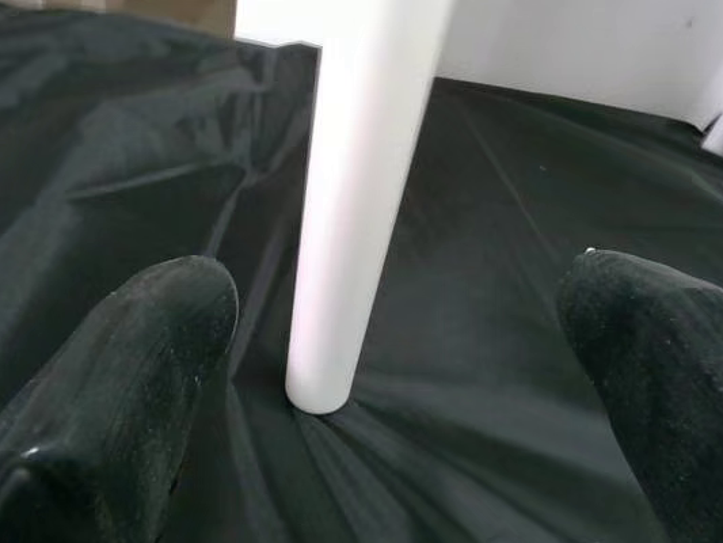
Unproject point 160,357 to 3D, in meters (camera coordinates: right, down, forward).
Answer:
(-0.026, 0.011, 0.070)

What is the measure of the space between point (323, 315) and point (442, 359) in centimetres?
9.8

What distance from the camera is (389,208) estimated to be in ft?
0.525

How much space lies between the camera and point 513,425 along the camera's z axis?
0.229 m

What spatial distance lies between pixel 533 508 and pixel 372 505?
2.34 inches

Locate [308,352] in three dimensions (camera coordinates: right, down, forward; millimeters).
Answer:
(-18, 27, 184)

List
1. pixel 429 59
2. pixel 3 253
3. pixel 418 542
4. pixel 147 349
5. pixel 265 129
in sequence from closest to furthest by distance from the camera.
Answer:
pixel 147 349 → pixel 429 59 → pixel 418 542 → pixel 3 253 → pixel 265 129

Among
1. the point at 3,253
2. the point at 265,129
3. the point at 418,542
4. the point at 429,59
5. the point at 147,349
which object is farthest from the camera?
the point at 265,129

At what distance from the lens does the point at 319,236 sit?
160mm

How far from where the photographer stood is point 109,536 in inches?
2.41

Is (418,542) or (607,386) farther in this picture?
(418,542)

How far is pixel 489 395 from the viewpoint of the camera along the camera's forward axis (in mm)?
240

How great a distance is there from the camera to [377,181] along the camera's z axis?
0.150 m

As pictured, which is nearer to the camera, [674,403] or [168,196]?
[674,403]

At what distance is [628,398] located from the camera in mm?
81

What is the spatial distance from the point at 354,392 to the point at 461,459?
48 mm

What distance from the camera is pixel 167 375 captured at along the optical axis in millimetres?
71

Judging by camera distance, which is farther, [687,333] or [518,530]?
[518,530]

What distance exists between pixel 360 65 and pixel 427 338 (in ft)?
0.528

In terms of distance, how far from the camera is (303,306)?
0.175m

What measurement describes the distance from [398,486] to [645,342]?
5.47 inches

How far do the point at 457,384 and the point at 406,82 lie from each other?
148mm

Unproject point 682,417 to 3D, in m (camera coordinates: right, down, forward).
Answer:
(0.040, 0.018, 0.069)
